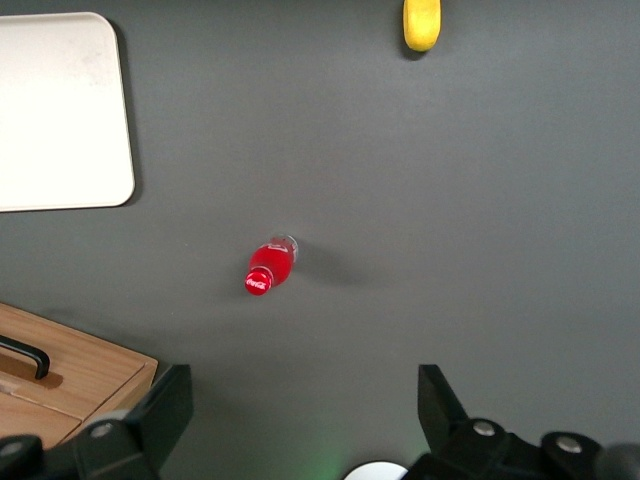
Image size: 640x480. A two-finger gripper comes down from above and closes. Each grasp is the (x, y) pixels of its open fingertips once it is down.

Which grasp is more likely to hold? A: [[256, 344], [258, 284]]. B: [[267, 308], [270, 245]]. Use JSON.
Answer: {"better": "B", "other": "finger_hits_object"}

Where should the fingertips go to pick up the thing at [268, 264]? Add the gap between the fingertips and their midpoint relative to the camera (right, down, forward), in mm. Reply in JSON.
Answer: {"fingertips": [[235, 273], [290, 278]], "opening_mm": 63, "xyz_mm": [-70, 41, 441]}

